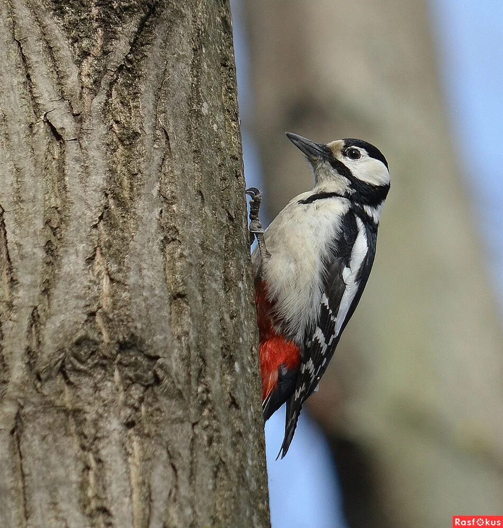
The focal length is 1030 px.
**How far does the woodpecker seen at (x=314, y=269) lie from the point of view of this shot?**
Estimated at 56.3cm.

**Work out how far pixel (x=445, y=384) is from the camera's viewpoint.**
It's about 55.8cm away.

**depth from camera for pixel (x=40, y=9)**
Maybe 37.3cm.

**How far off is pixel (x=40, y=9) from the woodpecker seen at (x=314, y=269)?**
Close to 23.9cm.

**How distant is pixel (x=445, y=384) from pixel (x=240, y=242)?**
approx 21.4cm

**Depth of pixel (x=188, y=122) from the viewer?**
The depth is 38.1cm.

